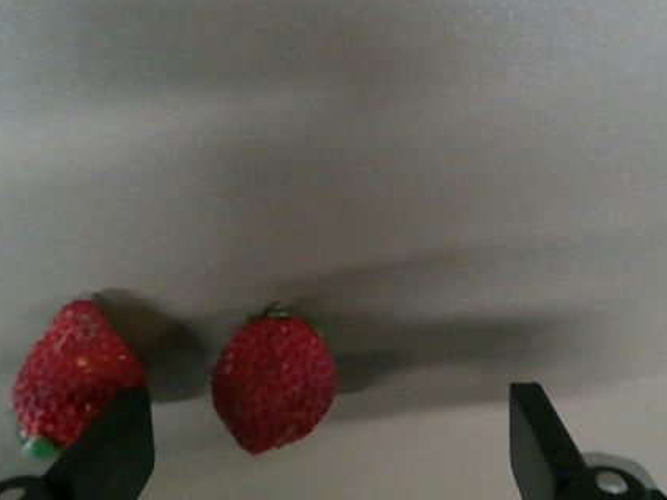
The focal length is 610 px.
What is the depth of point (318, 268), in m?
0.161
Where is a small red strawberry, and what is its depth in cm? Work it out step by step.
Location: (276, 373)
Endpoints: (239, 330), (308, 433)
Size in pixels = √((308 - 239)² + (433 - 330)²) = 124 px
Physical size ≈ 3.2 cm
Depth = focal length · physical size / size in pixels = 610 · 3.2 / 124 = 15.7 cm
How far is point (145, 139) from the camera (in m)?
0.151
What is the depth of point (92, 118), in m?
0.149
